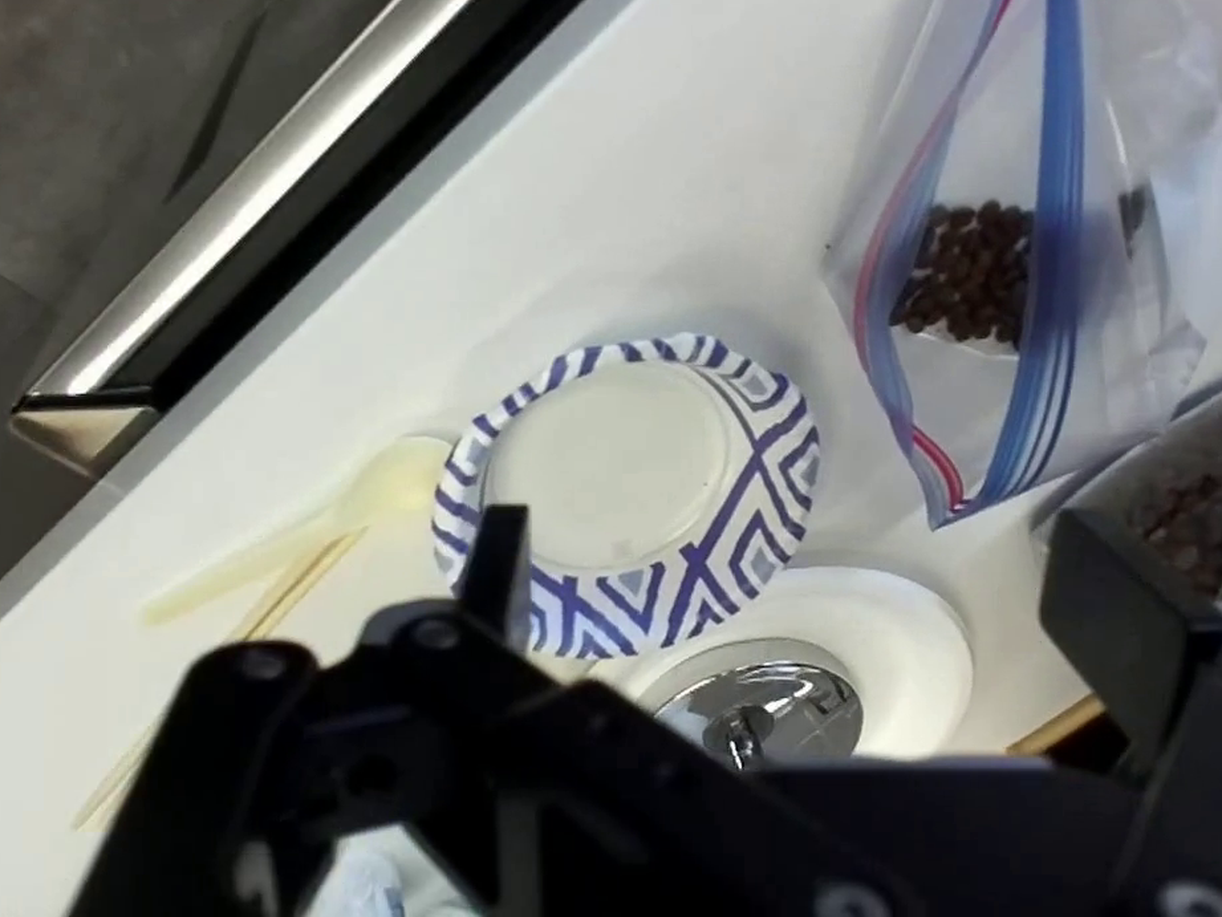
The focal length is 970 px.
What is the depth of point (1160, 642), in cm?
12.8
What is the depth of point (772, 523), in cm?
39.2
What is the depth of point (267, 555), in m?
0.382
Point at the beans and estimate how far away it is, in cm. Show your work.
Position in the image: (967, 274)
Edge pixels: (955, 339), (971, 206)
Span in the image = sqrt((971 - 955)^2 + (339 - 206)^2) = 134 px
True span ≈ 5.4 cm
Distance from the camera = focal length * true span / span in the image = 970 * 5.4 / 134 = 39.1 cm
